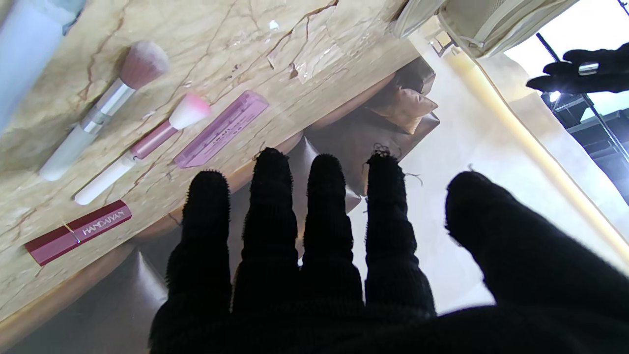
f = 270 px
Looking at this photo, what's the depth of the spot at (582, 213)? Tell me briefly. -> It's 91 cm away.
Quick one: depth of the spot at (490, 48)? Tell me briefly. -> The spot at (490, 48) sits about 43 cm away.
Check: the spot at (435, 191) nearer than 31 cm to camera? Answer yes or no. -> no
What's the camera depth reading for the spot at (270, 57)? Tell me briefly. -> I'd estimate 25 cm.
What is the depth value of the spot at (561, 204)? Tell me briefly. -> The depth is 91 cm.
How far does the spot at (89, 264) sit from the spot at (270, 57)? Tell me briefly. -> Straight line: 44 cm.
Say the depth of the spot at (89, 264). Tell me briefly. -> The camera is 43 cm from the spot at (89, 264).
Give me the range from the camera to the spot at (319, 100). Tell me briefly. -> That's 52 cm.
